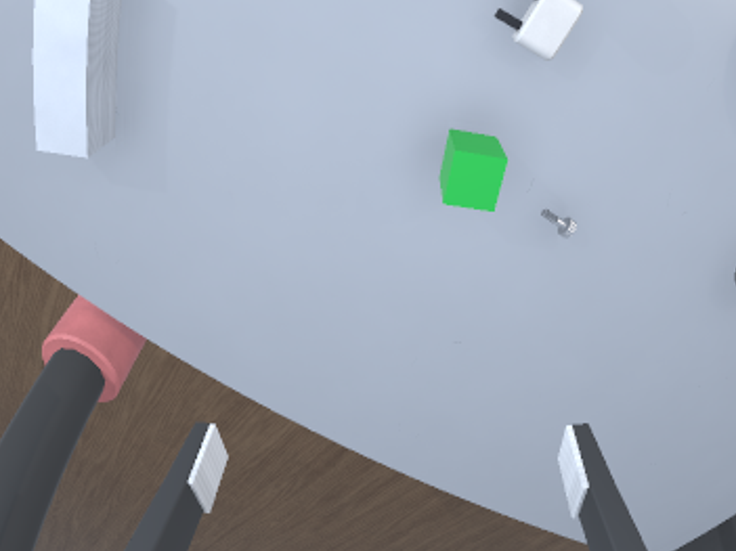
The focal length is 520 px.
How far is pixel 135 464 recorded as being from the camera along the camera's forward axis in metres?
1.692

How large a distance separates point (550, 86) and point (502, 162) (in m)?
0.066

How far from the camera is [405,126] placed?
32.0 cm

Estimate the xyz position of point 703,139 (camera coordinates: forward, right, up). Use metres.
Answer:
(0.302, 0.236, 0.098)

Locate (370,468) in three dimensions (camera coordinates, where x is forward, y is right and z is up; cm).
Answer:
(158.4, -0.3, -62.0)

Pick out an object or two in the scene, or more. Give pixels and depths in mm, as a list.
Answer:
- plug [544, 19]: 259 mm
- bolt [560, 223]: 339 mm
- block [472, 170]: 290 mm

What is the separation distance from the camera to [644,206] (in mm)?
336

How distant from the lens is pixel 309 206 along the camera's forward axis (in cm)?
35.6

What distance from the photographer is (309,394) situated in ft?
1.517

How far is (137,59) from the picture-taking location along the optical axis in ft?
0.991

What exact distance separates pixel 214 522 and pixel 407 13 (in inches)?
82.18

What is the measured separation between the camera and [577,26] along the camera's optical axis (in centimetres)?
27.3

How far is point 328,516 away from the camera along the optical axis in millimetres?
1780
